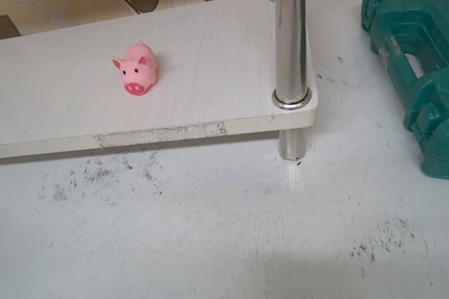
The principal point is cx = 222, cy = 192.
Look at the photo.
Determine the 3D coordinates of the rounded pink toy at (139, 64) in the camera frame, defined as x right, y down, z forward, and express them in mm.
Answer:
(-88, -109, 264)
